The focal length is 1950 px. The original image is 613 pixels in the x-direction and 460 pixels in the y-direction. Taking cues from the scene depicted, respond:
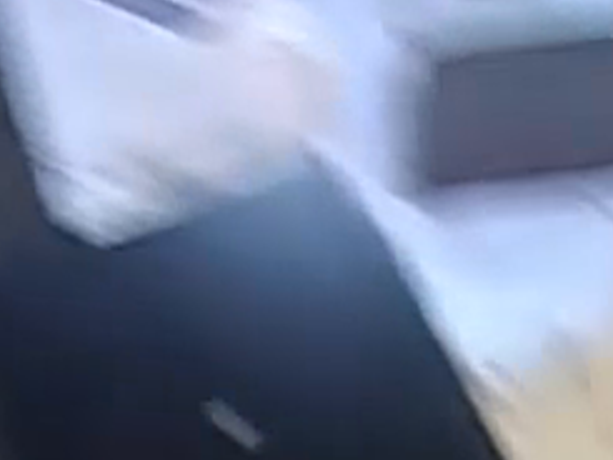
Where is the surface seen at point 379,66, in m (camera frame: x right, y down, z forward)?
(0.029, -0.065, 0.777)

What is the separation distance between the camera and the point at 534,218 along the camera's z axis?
0.702 metres

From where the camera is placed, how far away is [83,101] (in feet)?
2.622

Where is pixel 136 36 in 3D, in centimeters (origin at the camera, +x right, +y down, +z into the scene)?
(-7.0, -8.0, 82.9)

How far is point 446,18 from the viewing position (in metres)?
0.799

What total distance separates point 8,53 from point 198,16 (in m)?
0.079

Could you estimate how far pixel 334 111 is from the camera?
759 millimetres

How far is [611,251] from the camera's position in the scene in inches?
27.07

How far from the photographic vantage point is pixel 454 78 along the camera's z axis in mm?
742

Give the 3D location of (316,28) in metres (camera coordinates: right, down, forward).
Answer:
(0.004, -0.083, 0.814)

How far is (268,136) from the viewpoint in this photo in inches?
29.67

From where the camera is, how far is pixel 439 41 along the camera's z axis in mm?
775

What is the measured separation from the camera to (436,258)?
67.9cm

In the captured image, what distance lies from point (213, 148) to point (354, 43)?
88 mm
